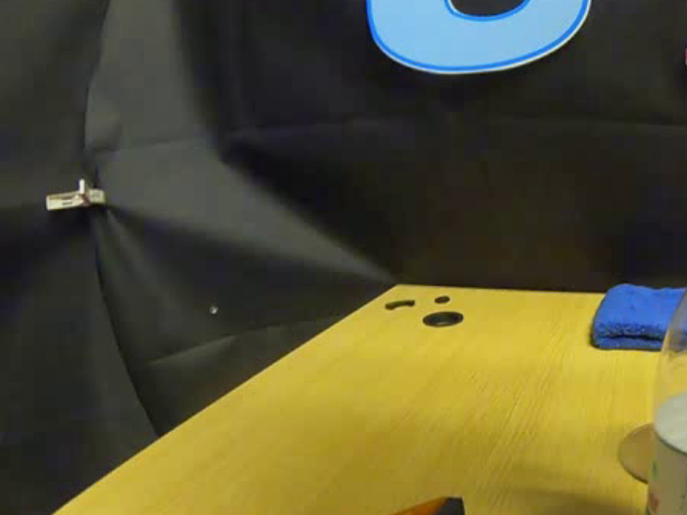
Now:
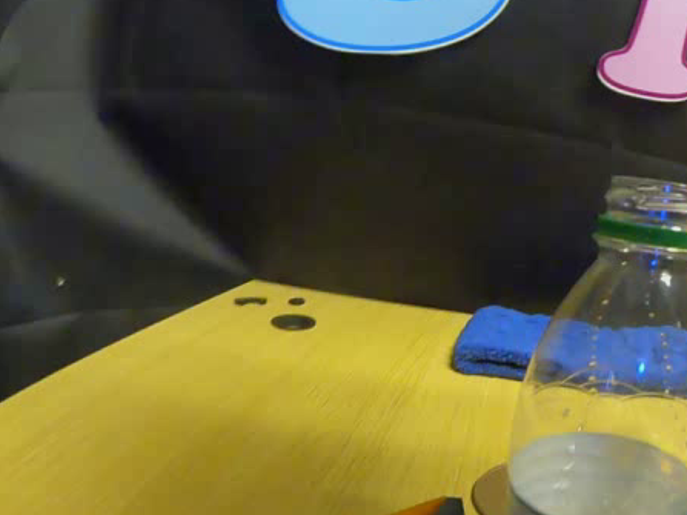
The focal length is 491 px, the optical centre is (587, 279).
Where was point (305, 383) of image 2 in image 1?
[462, 372]
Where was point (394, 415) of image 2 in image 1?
[549, 391]
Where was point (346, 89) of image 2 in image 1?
[458, 107]
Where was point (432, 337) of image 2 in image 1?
[571, 318]
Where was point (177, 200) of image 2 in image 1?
[313, 223]
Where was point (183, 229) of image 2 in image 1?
[324, 248]
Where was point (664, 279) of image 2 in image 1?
out of view
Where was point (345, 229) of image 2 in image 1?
[480, 231]
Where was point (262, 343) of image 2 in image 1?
[417, 341]
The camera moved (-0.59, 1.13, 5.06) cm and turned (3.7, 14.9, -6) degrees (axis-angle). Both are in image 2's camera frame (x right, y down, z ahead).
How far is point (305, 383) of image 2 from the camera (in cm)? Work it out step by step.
Match in image 1: (462, 372)
Lens distortion: too large to triangulate
Depth by eye ≈ 37.4 cm
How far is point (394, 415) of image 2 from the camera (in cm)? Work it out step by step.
Match in image 1: (549, 391)
Lens distortion: too large to triangulate
Depth by eye ≈ 36.4 cm
